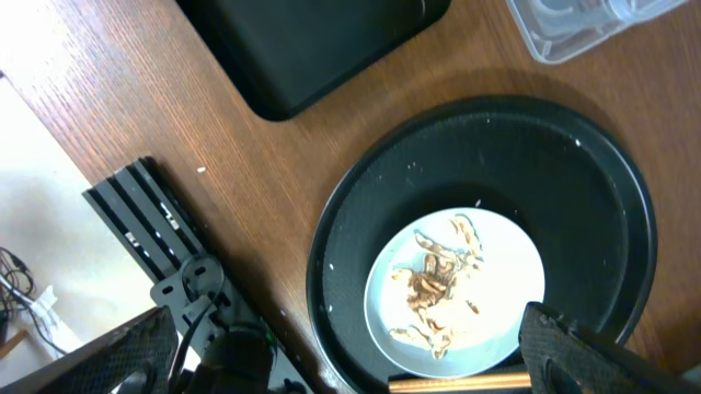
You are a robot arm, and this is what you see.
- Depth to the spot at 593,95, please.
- About 35.0 cm
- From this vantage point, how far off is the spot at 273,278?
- About 35.9 cm
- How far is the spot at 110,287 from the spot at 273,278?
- About 102.5 cm
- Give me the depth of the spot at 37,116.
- About 30.8 cm
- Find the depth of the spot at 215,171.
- About 33.1 cm
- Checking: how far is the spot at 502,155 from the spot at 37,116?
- About 42.7 cm
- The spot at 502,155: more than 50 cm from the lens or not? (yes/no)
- No
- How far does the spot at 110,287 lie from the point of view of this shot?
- About 110.2 cm
